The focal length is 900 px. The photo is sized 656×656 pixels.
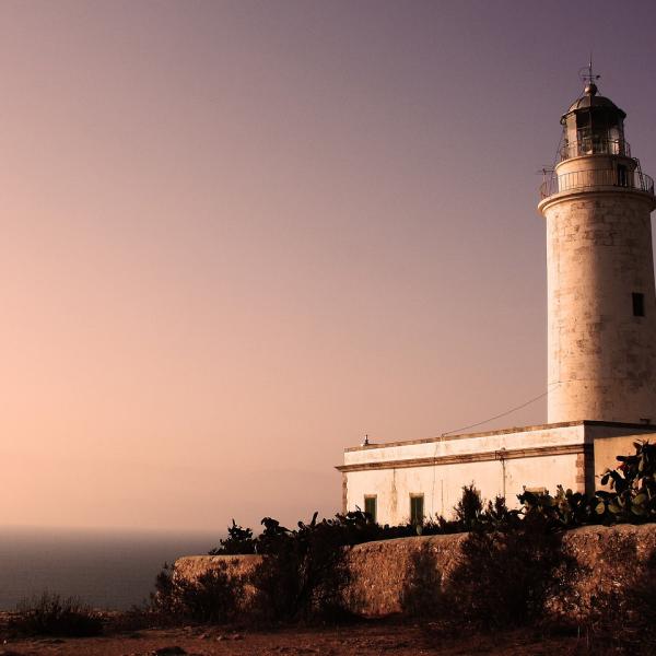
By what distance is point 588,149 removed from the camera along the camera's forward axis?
29.2 metres

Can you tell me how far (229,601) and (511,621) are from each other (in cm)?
522

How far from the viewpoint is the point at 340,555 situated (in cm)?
1396

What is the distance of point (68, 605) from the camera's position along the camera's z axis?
1355 centimetres

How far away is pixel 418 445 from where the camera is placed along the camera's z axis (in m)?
28.0

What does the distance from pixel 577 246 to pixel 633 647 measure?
2078 centimetres

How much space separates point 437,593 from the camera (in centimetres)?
1230

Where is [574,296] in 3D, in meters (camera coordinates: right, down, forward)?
(7.54, -0.95, 27.52)

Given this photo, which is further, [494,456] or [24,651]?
[494,456]

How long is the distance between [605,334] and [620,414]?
8.06ft

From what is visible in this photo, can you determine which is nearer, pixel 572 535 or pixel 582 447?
pixel 572 535

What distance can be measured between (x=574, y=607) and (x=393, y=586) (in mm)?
3403

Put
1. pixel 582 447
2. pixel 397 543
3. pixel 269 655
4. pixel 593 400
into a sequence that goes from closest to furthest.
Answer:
pixel 269 655
pixel 397 543
pixel 582 447
pixel 593 400

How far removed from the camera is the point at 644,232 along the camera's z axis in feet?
92.4

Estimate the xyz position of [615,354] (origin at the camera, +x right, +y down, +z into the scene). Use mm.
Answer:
(8501, 793, 26641)

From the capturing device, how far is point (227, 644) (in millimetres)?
11070

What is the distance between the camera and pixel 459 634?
1032 cm

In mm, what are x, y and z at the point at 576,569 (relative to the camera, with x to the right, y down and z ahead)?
(2932, 2842, 10602)

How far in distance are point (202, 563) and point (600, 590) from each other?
8540 millimetres

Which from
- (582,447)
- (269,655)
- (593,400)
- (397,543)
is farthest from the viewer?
(593,400)

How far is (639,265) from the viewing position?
27641 millimetres

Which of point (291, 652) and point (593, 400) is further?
point (593, 400)

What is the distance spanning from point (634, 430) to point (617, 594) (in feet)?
50.1
